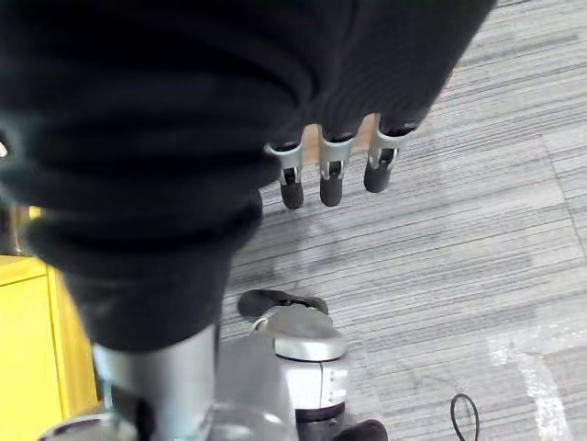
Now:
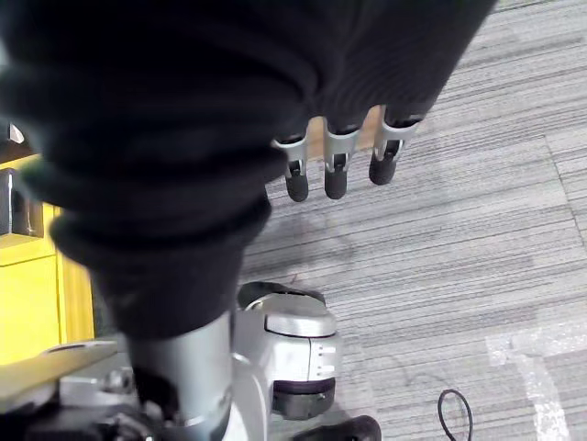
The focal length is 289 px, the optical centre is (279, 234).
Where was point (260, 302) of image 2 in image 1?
[264, 320]
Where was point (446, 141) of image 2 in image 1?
[444, 141]
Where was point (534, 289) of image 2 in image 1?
[533, 289]
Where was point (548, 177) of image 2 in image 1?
[546, 177]
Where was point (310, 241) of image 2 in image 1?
[310, 246]
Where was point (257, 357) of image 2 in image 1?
[277, 393]
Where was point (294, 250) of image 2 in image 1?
[295, 256]
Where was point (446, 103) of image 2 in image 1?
[443, 103]
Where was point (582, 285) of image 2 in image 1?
[579, 283]
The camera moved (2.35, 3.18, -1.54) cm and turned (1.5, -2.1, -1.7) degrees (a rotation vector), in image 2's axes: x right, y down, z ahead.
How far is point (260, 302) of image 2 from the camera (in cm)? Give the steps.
Match in image 1: (264, 320)
Lens distortion: small
Without the rotation = (264, 320) rotated by (-1.5, 2.1, 1.7) degrees = (272, 328)
Disparity in y = 328 - 302 = 26 px
Pixels from centre = 328 - 234 = 94 px
Depth = (focal length * move down - pixels from centre * move ahead) / disparity = (289 * 3.18 - 94 * (-1.54)) / 26 = (919.02 - (-144.76)) / 26 = 1063.78 / 26 = 40.9 cm
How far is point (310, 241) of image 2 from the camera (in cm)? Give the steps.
Match in image 1: (310, 246)
Lens distortion: small
Without the rotation = (310, 246) rotated by (-1.5, 2.1, 1.7) degrees = (320, 255)
Disparity in y = 255 - 241 = 14 px
Pixels from centre = 255 - 234 = 21 px
Depth = (focal length * move down - pixels from centre * move ahead) / disparity = (289 * 3.18 - 21 * (-1.54)) / 14 = (919.02 - (-32.34)) / 14 = 951.36 / 14 = 68.0 cm
